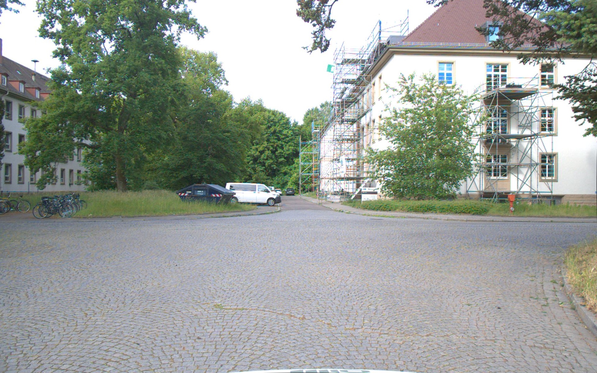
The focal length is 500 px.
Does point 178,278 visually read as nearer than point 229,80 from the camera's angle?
Yes

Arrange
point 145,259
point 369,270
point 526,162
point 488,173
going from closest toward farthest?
1. point 369,270
2. point 145,259
3. point 488,173
4. point 526,162

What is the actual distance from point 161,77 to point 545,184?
3773 centimetres

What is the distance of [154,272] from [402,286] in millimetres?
4395

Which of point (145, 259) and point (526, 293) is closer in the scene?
point (526, 293)

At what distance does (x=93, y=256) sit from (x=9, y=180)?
55484mm

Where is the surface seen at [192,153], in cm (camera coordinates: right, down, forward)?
(-1329, -341, 5990)

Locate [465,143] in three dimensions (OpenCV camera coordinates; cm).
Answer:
(1056, -251, 3268)

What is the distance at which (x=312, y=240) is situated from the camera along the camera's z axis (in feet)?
47.6

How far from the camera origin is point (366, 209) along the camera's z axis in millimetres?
35124

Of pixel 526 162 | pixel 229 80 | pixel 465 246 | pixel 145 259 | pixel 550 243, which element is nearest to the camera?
pixel 145 259

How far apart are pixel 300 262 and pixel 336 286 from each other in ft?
8.67

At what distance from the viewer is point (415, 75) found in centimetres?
3995

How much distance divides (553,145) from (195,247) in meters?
36.2

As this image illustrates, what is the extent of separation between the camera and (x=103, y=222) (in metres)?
22.1

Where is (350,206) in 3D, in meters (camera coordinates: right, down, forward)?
(3.78, 1.76, 40.59)

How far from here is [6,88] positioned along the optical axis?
59.1 m

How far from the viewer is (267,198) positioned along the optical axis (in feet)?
150

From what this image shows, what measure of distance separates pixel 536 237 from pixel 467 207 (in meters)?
12.8

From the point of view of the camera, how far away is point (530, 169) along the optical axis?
132 feet

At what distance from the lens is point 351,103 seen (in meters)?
55.7

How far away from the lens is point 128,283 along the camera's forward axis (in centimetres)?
789

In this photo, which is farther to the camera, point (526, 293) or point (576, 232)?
point (576, 232)
